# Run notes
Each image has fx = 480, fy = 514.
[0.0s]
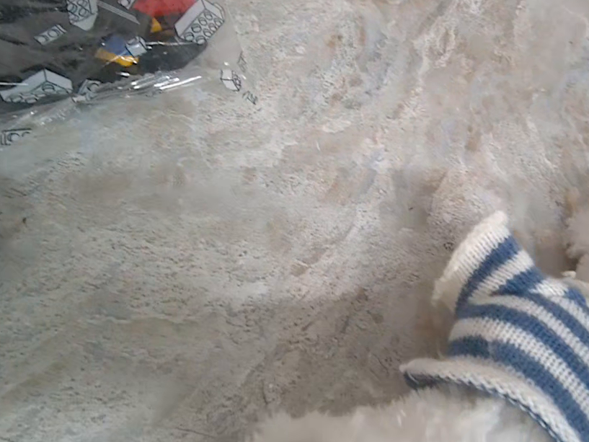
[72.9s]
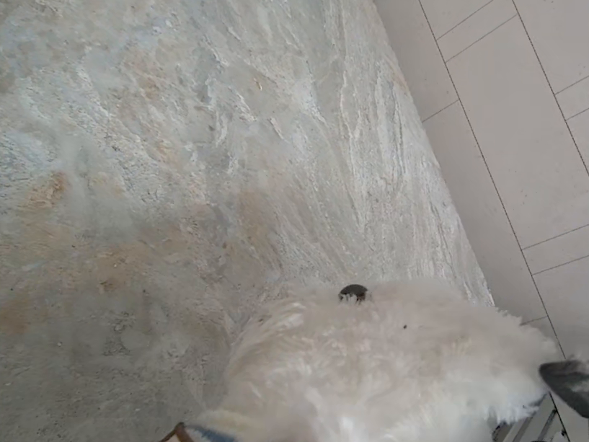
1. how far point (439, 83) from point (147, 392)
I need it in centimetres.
The real-world distance between point (439, 83) and point (147, 392) is approximately 64.0 centimetres.
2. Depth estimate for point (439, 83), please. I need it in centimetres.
The camera sees point (439, 83) at a depth of 75.5 centimetres.
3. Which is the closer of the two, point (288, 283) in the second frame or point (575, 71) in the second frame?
Depth-wise, of point (288, 283) in the second frame and point (575, 71) in the second frame, the nearer is point (288, 283) in the second frame.
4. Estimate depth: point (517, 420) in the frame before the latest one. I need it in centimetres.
The distance from the camera to point (517, 420) in the frame before the latest one comes out to 16.1 centimetres.
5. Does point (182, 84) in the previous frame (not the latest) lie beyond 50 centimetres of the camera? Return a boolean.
False
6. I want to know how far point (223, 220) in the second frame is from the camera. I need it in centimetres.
The depth of point (223, 220) in the second frame is 37.1 centimetres.
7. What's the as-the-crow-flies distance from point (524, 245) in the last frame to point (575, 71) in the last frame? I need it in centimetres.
Measured point to point, point (524, 245) in the last frame and point (575, 71) in the last frame are 24.0 centimetres apart.
